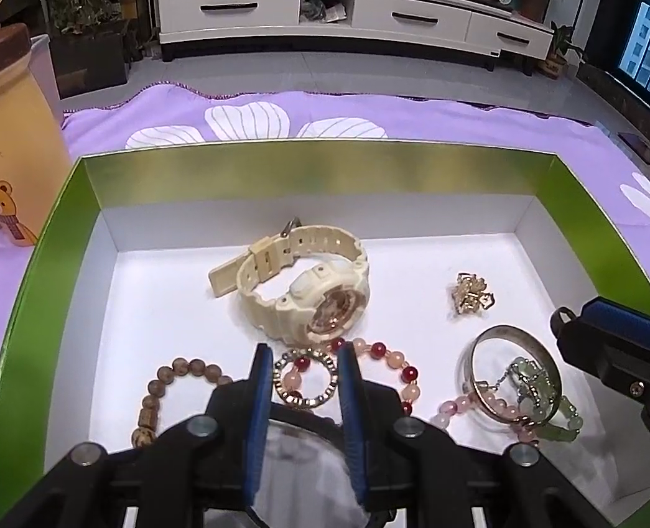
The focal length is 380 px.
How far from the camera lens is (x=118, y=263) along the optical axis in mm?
201

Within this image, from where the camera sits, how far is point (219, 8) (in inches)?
50.08

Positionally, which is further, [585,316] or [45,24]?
[45,24]

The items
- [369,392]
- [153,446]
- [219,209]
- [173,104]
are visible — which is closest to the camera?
[153,446]

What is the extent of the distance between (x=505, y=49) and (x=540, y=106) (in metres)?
0.378

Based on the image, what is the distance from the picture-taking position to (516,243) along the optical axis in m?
0.249

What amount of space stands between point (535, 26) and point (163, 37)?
6.167 ft

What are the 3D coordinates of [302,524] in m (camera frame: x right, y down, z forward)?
(-0.008, 0.107, 0.130)

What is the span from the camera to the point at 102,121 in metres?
0.294

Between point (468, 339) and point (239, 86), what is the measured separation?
4.471ft

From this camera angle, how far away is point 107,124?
29.0cm

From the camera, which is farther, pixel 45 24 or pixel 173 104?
pixel 45 24

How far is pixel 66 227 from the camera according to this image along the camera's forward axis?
0.460 feet

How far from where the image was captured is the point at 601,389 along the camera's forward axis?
0.170 meters

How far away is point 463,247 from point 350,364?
6.18 inches

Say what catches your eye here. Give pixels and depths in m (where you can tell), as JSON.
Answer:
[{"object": "cream watch", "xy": [303, 286], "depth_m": 0.160}, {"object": "gold charm", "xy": [473, 292], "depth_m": 0.200}, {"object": "black watch", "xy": [309, 522], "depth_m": 0.131}, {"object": "yellow bear bottle", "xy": [4, 142], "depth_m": 0.152}, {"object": "green box", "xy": [41, 260], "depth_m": 0.119}, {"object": "silver bangle", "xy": [508, 367]}]

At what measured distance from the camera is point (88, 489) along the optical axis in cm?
5.3

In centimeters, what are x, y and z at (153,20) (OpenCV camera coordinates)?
(-75.2, -109.3, 133.4)
